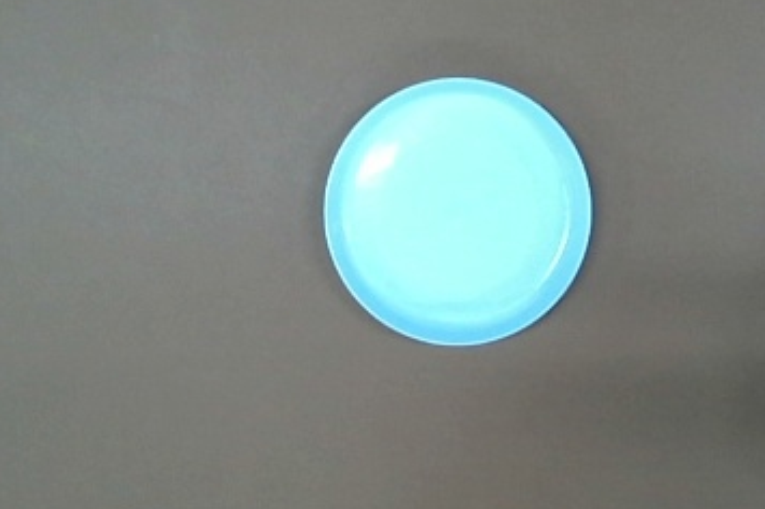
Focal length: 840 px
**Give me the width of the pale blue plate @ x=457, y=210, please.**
18.8 centimeters

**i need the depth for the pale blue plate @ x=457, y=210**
59.4 centimeters

